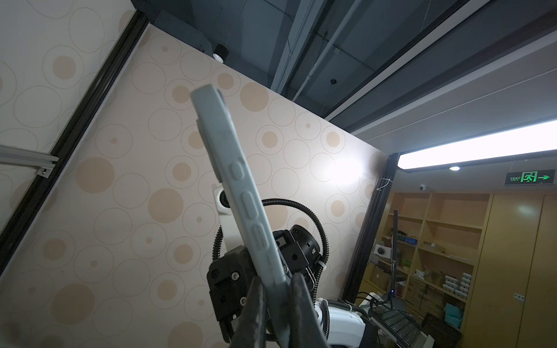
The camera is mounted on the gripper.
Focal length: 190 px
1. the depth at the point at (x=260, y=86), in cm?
72.3 cm.
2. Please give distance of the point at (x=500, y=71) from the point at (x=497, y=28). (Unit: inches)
18.1 in.
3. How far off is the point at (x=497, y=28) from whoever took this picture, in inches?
61.5 in.
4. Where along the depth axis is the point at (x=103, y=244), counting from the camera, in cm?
59.1 cm.
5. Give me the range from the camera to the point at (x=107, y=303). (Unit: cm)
58.1 cm.
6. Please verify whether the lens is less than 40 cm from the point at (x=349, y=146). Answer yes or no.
No.
